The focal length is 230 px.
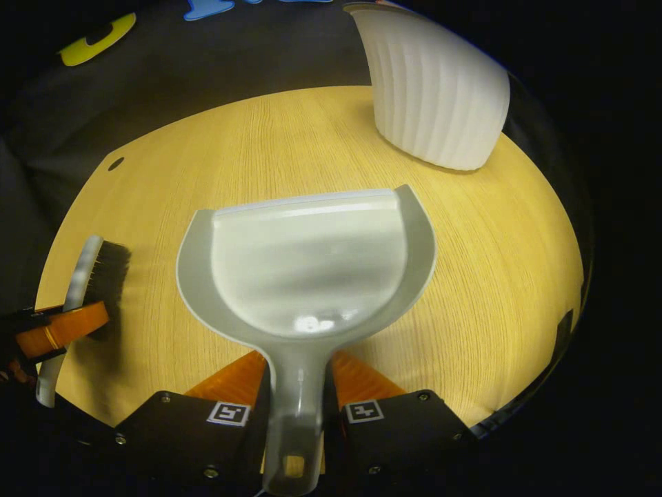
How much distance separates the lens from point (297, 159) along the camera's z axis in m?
0.247

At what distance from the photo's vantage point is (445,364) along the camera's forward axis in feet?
0.470

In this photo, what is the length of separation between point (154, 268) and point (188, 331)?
0.305 feet

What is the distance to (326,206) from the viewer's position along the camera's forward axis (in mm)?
191

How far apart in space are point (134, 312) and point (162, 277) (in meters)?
0.062

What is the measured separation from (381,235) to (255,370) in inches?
5.92

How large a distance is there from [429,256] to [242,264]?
0.480ft

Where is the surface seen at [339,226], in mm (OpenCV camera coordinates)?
(8, -22, 188)

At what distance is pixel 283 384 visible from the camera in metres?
0.100

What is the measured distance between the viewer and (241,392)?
0.259 ft

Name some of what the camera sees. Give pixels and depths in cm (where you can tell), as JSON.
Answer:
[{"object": "white ribbed garbage bin", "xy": [437, 90]}, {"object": "dustpan", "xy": [306, 269], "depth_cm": 17.2}, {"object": "wooden counter", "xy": [503, 276]}]

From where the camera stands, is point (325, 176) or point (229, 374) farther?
point (325, 176)

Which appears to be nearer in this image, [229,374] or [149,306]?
[229,374]

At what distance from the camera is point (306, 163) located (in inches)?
9.57

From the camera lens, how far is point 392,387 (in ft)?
0.285

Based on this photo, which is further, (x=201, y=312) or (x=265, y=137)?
(x=265, y=137)

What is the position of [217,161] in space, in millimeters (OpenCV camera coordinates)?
(-152, -138, 254)

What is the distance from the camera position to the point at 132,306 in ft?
0.526
